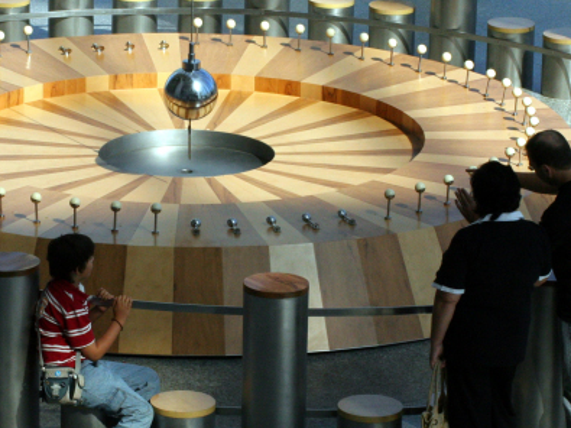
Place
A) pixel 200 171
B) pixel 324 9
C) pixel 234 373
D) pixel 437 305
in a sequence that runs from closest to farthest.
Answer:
pixel 437 305 < pixel 234 373 < pixel 200 171 < pixel 324 9

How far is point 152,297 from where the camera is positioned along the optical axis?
1168 cm

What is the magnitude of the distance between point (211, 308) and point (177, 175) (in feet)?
14.6

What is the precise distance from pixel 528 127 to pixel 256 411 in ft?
18.1

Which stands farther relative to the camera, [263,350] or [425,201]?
[425,201]

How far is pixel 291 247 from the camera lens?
11.8 metres

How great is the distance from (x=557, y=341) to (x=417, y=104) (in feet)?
18.1

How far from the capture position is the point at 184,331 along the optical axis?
1171 centimetres

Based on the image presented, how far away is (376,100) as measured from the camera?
15207 millimetres

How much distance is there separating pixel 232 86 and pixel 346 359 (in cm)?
467

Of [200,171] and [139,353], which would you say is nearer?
[139,353]

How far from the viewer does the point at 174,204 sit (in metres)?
12.5

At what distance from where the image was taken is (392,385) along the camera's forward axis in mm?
11439

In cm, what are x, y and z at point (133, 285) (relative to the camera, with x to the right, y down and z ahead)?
(-106, 50, 1173)

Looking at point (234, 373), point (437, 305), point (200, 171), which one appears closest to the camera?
point (437, 305)

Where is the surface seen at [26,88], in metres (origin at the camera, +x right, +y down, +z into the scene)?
(-2.35, -1.14, 15.13)

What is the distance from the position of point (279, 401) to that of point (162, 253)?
7.98ft

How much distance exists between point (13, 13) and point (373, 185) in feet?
19.3

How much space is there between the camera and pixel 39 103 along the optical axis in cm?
1527

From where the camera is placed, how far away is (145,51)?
52.9 feet

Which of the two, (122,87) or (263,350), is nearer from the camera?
(263,350)

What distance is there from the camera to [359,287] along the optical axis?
39.2ft

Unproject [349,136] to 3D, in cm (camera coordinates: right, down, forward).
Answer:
(56, -68, 1480)
